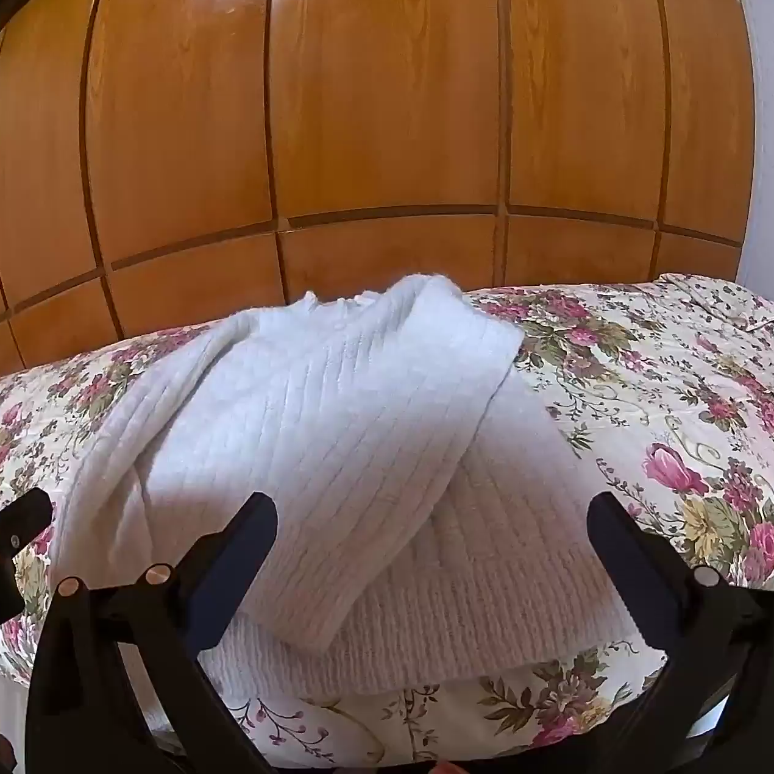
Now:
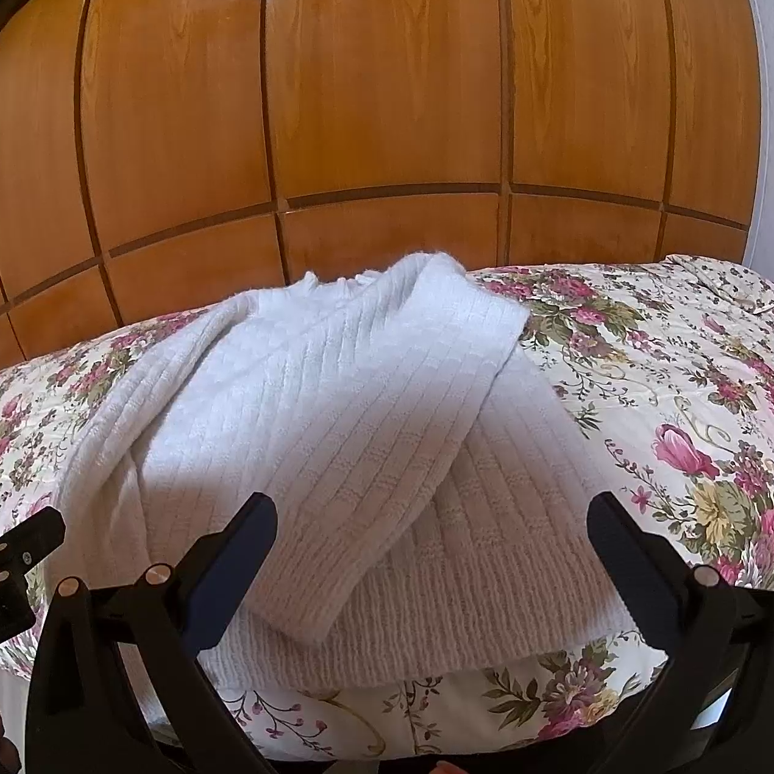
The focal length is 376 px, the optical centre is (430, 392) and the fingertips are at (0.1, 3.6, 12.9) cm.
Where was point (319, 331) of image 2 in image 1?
[320, 351]
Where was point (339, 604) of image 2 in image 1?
[341, 616]
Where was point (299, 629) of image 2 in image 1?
[303, 640]
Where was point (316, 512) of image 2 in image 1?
[318, 528]
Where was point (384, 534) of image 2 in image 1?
[384, 549]
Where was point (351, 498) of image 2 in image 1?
[352, 516]
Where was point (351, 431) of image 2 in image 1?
[352, 451]
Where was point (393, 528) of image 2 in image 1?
[393, 544]
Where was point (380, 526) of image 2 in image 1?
[380, 542]
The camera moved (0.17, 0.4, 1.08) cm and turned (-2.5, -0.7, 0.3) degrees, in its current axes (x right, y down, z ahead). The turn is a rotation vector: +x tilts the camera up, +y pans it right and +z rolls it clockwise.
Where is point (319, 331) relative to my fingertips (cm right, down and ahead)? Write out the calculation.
Match in image 1: (320, 351)
Lens distortion: small
Without the rotation = (320, 351) rotated by (2.5, 0.7, -0.3) degrees = (324, 335)
Disparity in x = 324 - 319 = 5 px, too small to triangulate
Depth ≈ 35.5 cm
Right of the camera ≈ -10.9 cm
Down from the camera ≈ -6.1 cm
From the fingertips = (right, down, depth) - fingertips = (-10.9, -6.1, 35.5) - (0.1, 3.6, 12.9) = (-11.0, -9.7, 22.6) cm
If I closed now, would that point be between the fingertips? no
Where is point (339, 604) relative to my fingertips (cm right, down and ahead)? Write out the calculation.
Match in image 1: (341, 616)
Lens distortion: too large to triangulate
Depth ≈ 15.8 cm
Right of the camera ≈ -4.4 cm
Down from the camera ≈ 10.3 cm
From the fingertips = (right, down, depth) - fingertips = (-4.4, 10.3, 15.8) - (0.1, 3.6, 12.9) = (-4.5, 6.7, 2.9) cm
If I closed now, would that point be between the fingertips? no
